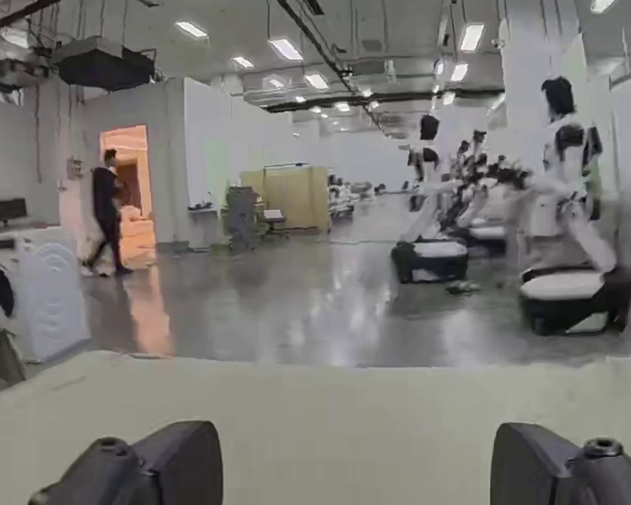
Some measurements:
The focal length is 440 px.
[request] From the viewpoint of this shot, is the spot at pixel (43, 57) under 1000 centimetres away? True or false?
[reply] True.
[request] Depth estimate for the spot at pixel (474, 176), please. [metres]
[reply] I'd estimate 3.713 metres.
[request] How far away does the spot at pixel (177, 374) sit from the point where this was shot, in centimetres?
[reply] It's about 120.3 centimetres away.
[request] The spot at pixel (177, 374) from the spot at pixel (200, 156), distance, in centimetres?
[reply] ~661.1 centimetres
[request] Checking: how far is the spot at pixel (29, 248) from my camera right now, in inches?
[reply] I'd estimate 96.1 inches.
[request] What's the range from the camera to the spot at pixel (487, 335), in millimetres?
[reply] 2479 millimetres.
